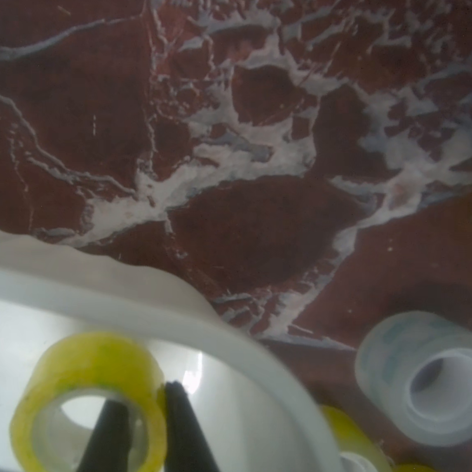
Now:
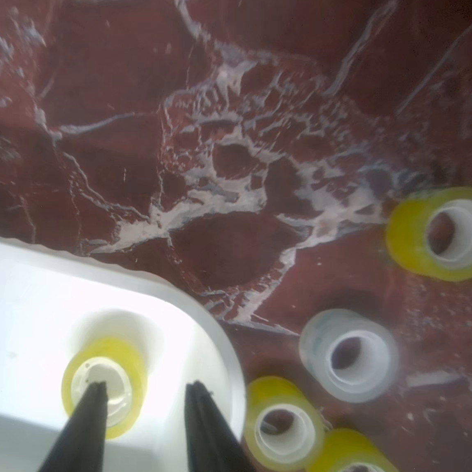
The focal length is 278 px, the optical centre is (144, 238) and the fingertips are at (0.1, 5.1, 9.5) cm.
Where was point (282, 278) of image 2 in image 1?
[335, 273]
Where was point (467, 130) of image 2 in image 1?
out of view
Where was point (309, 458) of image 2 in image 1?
out of view
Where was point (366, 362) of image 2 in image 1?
[459, 387]
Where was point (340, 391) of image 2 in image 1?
[421, 431]
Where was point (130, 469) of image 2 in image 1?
out of view
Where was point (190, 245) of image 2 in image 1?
[199, 230]
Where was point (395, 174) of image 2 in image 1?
out of view
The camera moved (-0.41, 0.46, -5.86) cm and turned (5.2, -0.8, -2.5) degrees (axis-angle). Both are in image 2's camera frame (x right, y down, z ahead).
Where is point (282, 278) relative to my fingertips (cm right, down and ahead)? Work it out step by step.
Same point in image 1: (335, 273)
Lens distortion: small
Corrected for the turn = (335, 273) rotated by (-5.2, 0.8, 2.5) degrees = (342, 308)
Shift in x = 342 - 282 = 60 px
Pixels from centre = 342 - 144 = 198 px
Depth = (focal length * move right - pixels from centre * move ahead) / shift = (278 * (-0.41) - 198 * (-5.86)) / 60 = (-113.98 - (-1160.28)) / 60 = 1046.3 / 60 = 17.4 cm
Right of the camera = (x - centre x) * depth / focal length = (282 - 144) * 17.4 / 278 = 8.6 cm
Down from the camera = (y - centre y) * depth / focal length = (278 - 238) * 17.4 / 278 = 2.5 cm
Offset = (right, down, depth) - fingertips = (8.6, 2.5, 17.4) - (0.1, 5.1, 9.5) = (8.5, -2.6, 7.9) cm
If I closed now, would that point be between the fingertips? no
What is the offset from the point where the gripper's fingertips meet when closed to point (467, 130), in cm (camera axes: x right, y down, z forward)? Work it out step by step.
Same point in image 1: out of view, so can't triangulate
Estimated depth: about 16.2 cm
Right of the camera: about 18.9 cm
Down from the camera: about -5.9 cm
Offset = (right, down, depth) - fingertips = (18.9, -5.9, 16.2) - (0.1, 5.1, 9.5) = (18.8, -11.0, 6.7) cm
If I closed now, would that point be between the fingertips? no
